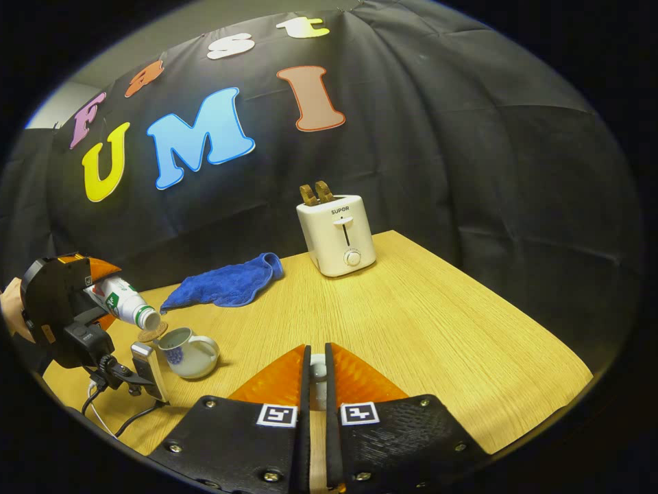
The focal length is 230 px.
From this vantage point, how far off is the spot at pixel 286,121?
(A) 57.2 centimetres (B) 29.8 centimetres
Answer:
A
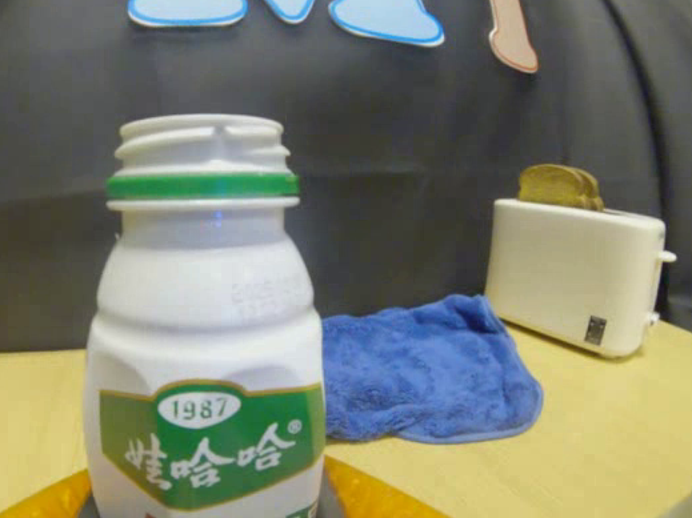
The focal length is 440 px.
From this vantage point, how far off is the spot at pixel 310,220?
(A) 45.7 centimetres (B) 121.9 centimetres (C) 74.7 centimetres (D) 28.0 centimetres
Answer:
A
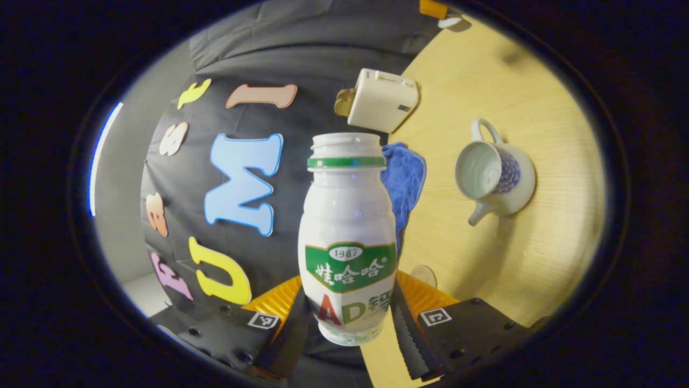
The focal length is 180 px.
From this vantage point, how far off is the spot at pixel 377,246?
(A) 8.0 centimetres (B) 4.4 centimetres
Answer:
A
